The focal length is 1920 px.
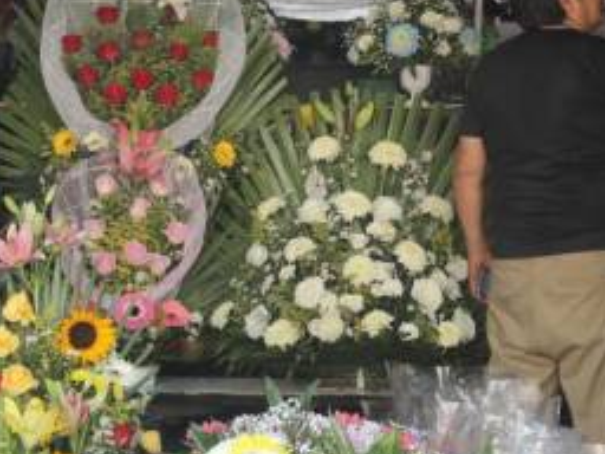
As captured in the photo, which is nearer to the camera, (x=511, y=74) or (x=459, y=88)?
(x=511, y=74)

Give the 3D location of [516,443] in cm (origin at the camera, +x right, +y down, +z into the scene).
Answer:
(29, 29, 264)

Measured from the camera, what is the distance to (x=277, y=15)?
605cm

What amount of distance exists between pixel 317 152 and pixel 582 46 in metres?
0.85

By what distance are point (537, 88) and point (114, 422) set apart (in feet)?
5.31

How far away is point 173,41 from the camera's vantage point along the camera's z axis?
5153 millimetres

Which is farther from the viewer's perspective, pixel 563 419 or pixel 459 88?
pixel 459 88

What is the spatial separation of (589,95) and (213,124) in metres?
1.17

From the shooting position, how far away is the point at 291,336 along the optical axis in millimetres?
4749

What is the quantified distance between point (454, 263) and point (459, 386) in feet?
5.67

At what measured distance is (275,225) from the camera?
492 cm

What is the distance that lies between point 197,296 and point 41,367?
1.65 metres

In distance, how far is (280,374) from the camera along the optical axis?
4899mm

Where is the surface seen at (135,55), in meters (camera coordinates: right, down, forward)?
(-0.44, -0.46, 5.13)

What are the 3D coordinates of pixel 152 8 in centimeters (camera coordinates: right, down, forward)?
(-41, -60, 526)

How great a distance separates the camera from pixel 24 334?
10.9 feet

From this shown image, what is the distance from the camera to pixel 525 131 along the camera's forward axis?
4402 millimetres

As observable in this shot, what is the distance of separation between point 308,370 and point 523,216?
0.73 metres

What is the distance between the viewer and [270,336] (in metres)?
4.75

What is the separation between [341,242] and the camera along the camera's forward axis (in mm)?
4861

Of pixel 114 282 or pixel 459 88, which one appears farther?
pixel 459 88
